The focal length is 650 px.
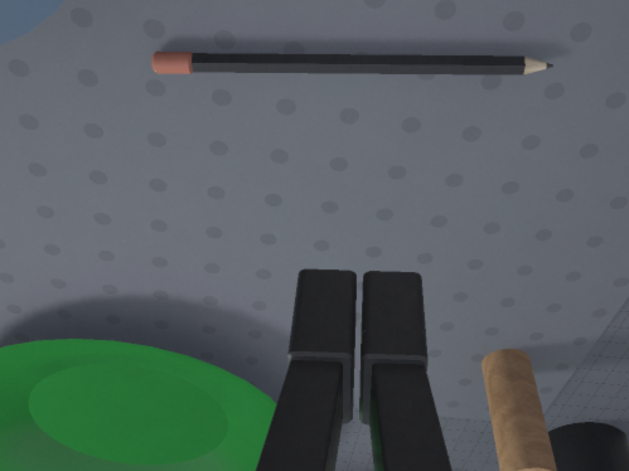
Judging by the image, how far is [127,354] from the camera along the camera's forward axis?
311 millimetres

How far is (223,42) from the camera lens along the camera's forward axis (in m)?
0.208

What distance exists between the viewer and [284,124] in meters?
0.231

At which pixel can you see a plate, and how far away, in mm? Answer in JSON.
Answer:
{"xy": [107, 426], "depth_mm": 379}

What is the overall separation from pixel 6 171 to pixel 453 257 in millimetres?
180

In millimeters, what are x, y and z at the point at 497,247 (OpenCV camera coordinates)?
(77, 5, 271)

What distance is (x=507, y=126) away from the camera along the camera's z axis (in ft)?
0.745

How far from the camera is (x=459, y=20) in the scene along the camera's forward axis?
199mm

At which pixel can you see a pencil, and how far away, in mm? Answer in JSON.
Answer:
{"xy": [344, 63], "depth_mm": 205}

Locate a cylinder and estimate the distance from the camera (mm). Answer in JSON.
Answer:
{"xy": [518, 422], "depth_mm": 295}

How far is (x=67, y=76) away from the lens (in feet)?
0.723

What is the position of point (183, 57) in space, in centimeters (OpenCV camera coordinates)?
(-4.2, -5.7, 20.7)

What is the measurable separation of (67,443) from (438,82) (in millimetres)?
309

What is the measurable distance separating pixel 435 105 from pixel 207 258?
12.0cm

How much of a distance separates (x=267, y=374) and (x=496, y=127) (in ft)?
0.601

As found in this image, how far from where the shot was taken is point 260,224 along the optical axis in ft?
0.876

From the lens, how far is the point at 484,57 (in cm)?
20.3
